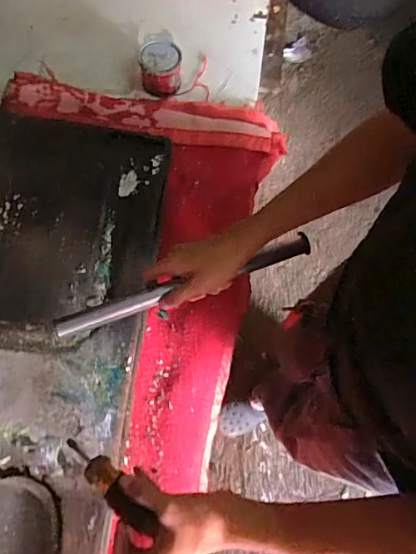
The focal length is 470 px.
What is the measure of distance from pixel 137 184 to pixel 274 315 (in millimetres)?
809

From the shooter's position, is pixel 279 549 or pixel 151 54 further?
pixel 151 54

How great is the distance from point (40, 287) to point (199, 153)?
1.057 feet

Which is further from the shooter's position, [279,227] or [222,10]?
[222,10]

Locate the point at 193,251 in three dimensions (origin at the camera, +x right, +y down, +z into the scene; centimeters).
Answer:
(-1.7, -3.2, 56.2)

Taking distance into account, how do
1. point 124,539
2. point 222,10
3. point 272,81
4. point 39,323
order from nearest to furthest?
point 124,539, point 39,323, point 222,10, point 272,81

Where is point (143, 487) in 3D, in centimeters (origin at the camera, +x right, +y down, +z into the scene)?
(-6.4, 20.8, 50.7)

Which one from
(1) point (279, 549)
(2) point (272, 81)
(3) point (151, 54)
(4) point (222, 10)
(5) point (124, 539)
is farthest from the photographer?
(2) point (272, 81)

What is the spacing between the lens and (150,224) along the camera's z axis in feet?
2.22

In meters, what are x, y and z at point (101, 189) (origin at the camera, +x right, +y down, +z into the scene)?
(-0.154, -0.129, 0.673)

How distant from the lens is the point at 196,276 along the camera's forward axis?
0.55 meters

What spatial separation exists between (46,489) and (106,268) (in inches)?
10.55

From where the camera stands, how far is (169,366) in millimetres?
681

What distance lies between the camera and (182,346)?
2.264 feet

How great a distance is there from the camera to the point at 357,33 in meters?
1.65

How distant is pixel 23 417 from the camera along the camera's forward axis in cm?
59.8

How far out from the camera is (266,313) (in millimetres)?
1393

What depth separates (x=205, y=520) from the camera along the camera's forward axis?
0.47m

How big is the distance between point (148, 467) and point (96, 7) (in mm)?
784

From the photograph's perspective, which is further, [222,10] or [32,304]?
[222,10]

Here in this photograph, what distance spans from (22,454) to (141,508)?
180 millimetres

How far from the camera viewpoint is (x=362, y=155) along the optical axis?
513 mm

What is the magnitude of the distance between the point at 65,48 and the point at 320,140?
3.171ft
